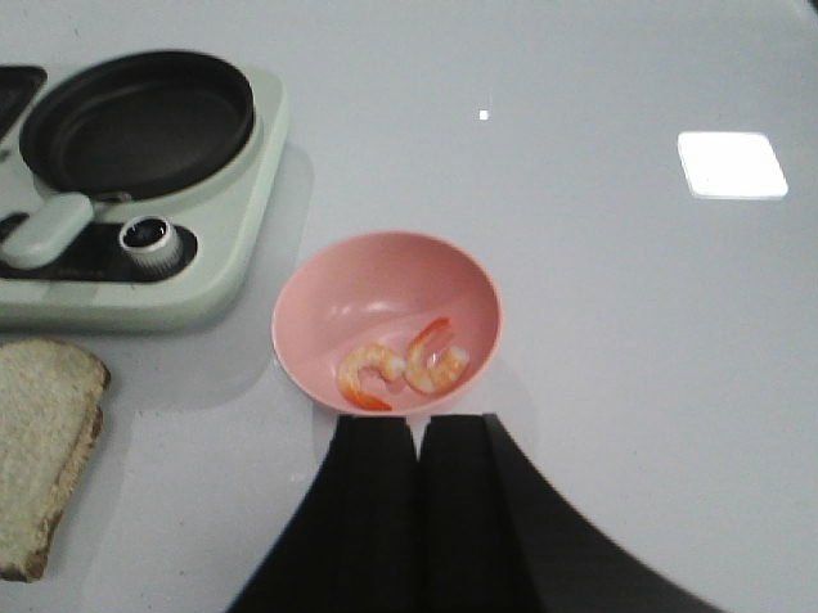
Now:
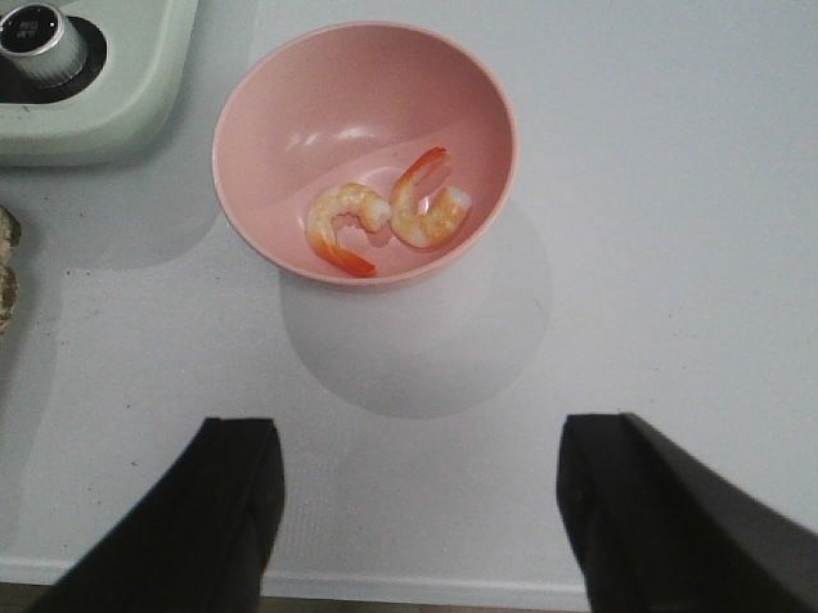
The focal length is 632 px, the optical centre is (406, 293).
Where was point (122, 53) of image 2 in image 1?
[209, 250]
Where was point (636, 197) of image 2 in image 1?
[600, 360]
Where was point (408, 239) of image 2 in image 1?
[418, 387]
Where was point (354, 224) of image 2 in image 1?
[375, 375]
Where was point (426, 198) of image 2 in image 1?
[434, 355]
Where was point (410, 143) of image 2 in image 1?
[422, 314]
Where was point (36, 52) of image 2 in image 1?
[149, 249]
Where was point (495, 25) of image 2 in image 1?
[486, 231]
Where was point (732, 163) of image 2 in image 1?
[675, 336]
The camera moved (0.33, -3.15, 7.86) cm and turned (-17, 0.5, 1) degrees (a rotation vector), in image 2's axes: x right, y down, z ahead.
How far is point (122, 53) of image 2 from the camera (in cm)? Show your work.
Match in image 1: (209, 250)
Lens distortion: small
Corrected for the turn = (209, 250) rotated by (17, -0.5, -1) degrees = (187, 55)
Disparity in x = 187 - 122 = 65 px
Pixels from centre = 187 - 406 = -219 px
Depth = (focal length * move right - pixels from centre * move ahead) / disparity = (632 * 0.33 - (-219) * 7.86) / 65 = (208.56 - (-1721.34)) / 65 = 1929.9 / 65 = 29.7 cm
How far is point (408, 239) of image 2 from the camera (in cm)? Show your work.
Match in image 1: (418, 387)
Lens distortion: small
Corrected for the turn = (418, 387) rotated by (17, -0.5, -1) degrees = (412, 198)
Disparity in y = 198 - 239 = -41 px
Pixels from centre = 198 - 293 = -95 px
Depth = (focal length * move down - pixels from centre * move ahead) / disparity = (632 * (-3.15) - (-95) * 7.86) / (-41) = (-1990.8 - (-746.7)) / (-41) = -1244.1 / (-41) = 30.3 cm
